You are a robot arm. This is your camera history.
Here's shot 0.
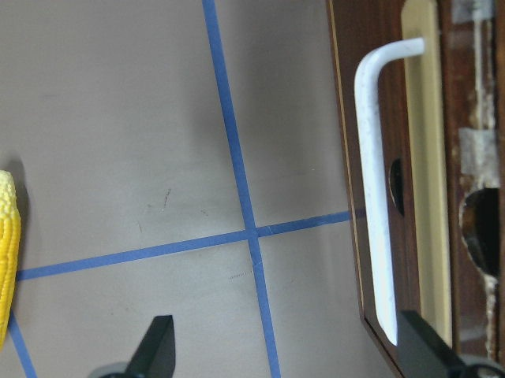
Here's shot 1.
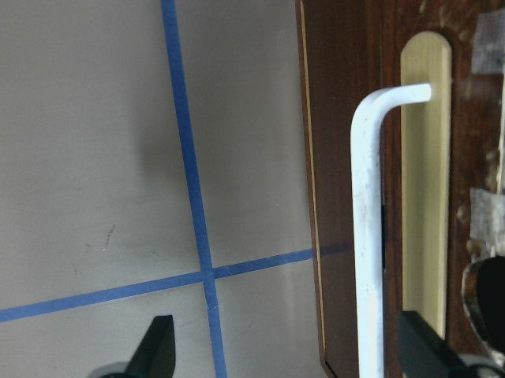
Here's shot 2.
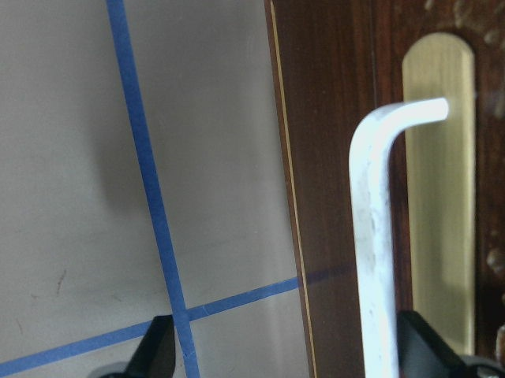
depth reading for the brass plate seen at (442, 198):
131 millimetres
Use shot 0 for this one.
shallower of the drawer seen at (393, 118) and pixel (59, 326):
The drawer seen at (393, 118)
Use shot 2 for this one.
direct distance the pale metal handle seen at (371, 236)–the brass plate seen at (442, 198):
30 millimetres
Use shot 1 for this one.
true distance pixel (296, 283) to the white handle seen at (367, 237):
185 millimetres
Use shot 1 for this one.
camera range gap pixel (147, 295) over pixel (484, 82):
175 millimetres
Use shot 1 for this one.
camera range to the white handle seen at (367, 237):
166 millimetres
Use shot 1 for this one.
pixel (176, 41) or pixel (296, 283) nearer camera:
Pixel (176, 41)
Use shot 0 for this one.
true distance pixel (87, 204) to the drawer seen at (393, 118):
269 millimetres
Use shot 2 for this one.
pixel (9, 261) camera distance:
232 millimetres
